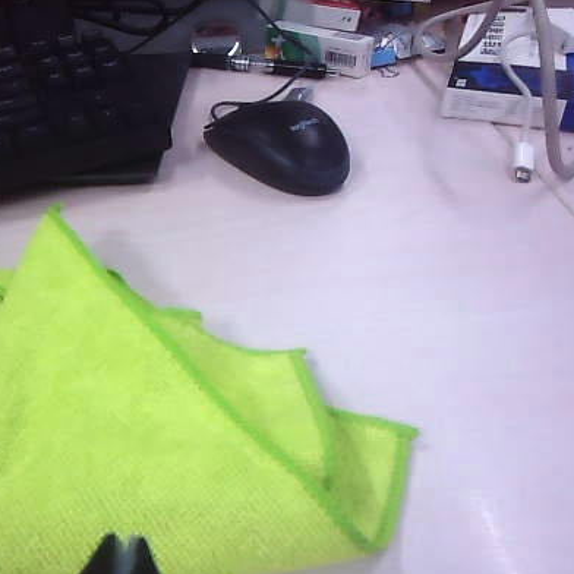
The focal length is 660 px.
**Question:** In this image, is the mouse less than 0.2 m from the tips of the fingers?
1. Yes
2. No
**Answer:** 2.

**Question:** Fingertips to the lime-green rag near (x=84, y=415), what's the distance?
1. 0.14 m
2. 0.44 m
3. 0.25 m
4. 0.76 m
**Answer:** 1.

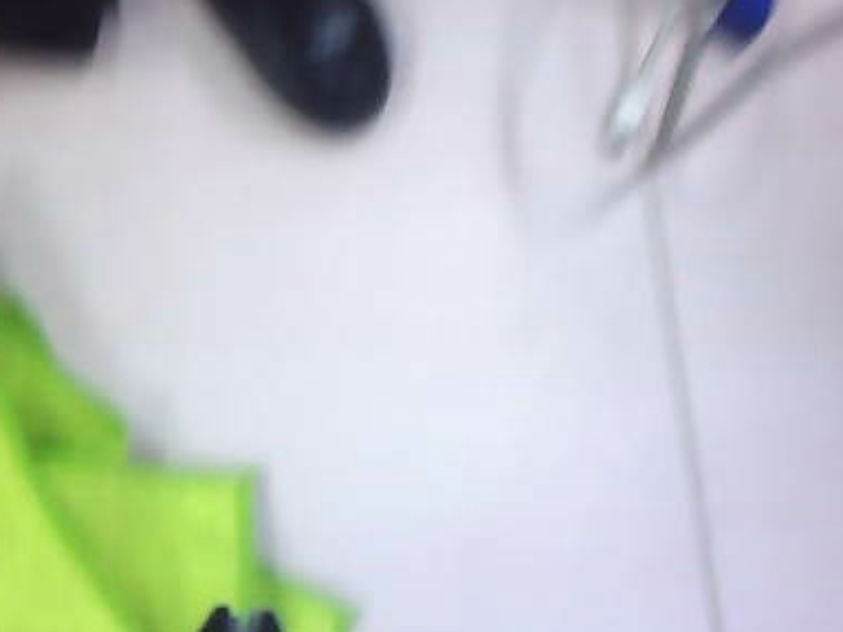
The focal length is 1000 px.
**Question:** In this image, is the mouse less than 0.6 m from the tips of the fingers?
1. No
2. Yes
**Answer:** 2.

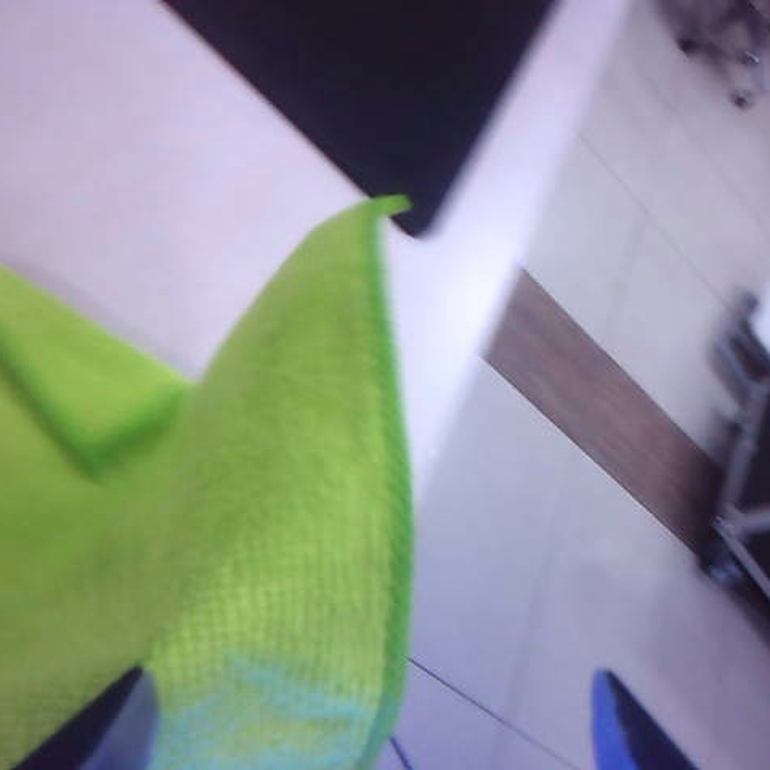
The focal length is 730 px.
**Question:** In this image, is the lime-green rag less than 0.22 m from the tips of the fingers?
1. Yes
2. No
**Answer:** 1.

